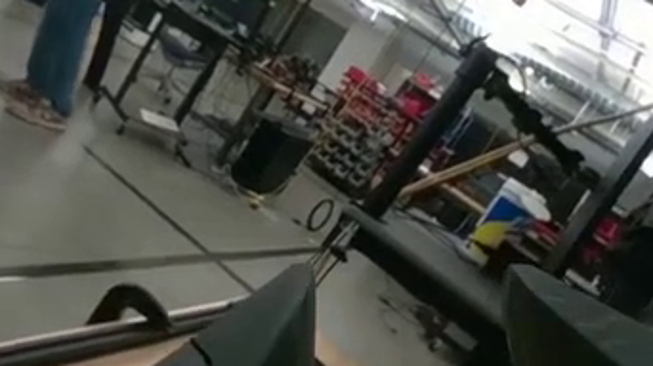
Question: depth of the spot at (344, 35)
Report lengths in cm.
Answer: 457.1 centimeters, roughly.

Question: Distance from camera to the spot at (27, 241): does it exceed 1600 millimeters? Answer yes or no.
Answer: Yes.

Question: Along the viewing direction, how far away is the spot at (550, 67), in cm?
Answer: 427.2 centimeters.

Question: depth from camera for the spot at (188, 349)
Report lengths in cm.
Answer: Looks like 7.2 centimeters.

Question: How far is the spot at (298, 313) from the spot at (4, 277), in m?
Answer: About 2.057 meters, straight-line.

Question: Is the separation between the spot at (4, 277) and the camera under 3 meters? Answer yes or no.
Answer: Yes.

